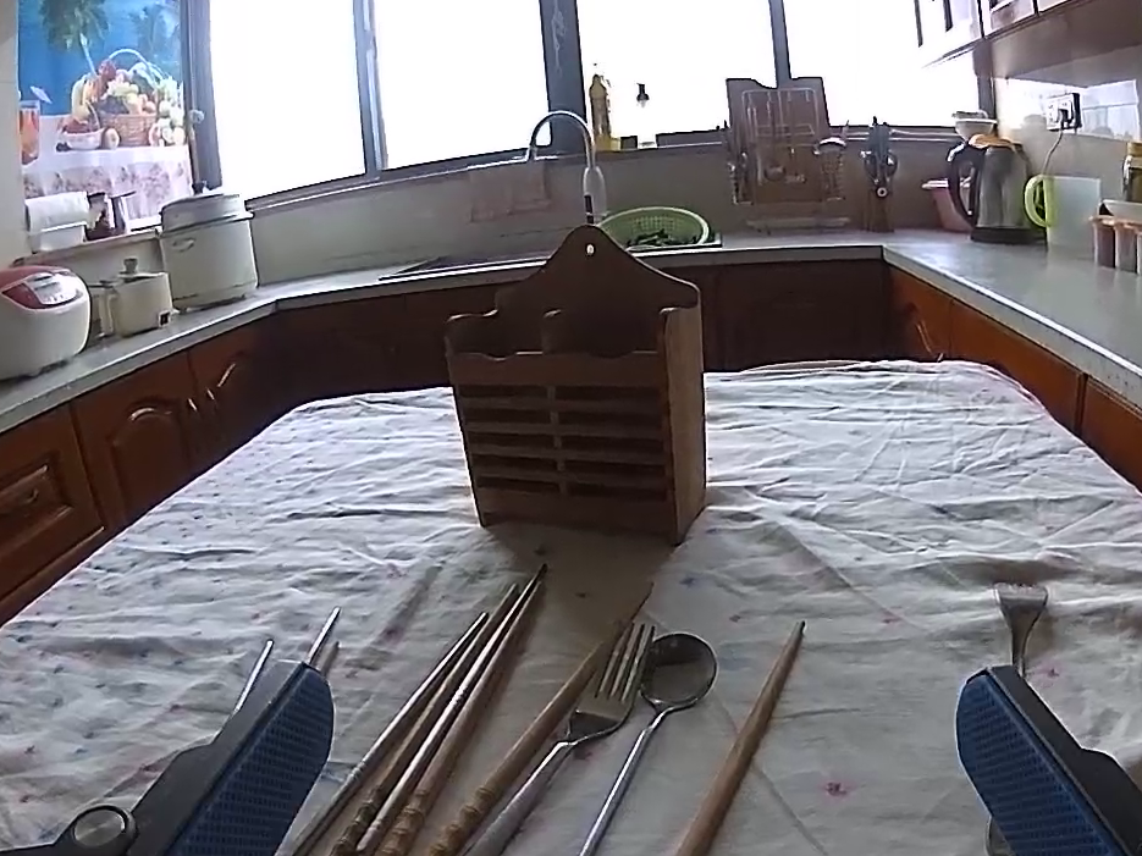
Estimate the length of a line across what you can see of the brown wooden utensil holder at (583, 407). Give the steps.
True size ≈ 19.1 cm
Edges: (572, 231), (577, 527)
Size in pixels = √((577 - 572)² + (527 - 231)²) = 296 px
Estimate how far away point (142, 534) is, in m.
0.513
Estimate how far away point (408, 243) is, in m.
2.159
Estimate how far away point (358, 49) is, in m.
2.125
